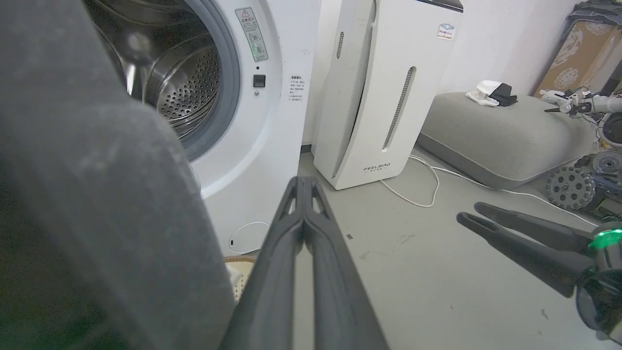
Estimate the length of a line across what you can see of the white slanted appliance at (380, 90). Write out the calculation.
True size ~ 39.6 cm
Edges: (326, 78), (431, 102)
Size in pixels = sqrt((431 - 326)**2 + (102 - 78)**2) = 108 px
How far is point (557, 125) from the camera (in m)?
0.956
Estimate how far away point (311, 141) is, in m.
1.188
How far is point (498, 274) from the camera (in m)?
0.729
